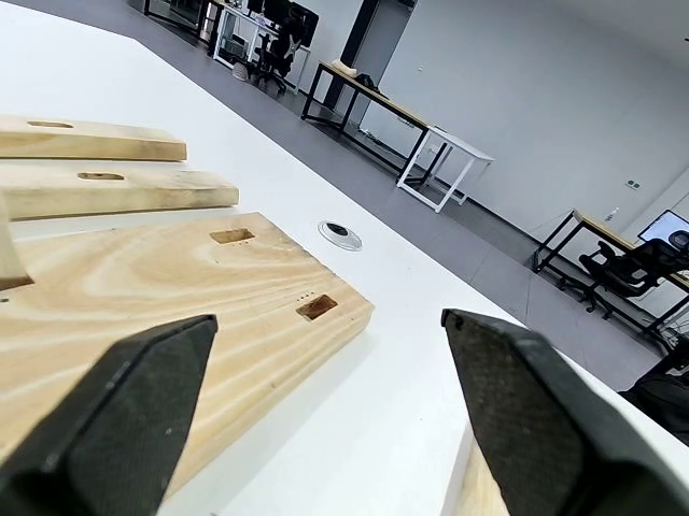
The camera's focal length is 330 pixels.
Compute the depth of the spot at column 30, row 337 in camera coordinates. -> 0.137 meters
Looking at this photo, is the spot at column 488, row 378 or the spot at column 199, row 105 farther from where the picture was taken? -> the spot at column 199, row 105
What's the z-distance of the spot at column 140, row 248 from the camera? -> 0.201 meters
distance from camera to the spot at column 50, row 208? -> 0.219 meters
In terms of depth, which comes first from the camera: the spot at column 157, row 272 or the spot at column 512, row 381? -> the spot at column 512, row 381
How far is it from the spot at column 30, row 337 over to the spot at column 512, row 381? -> 0.181 meters
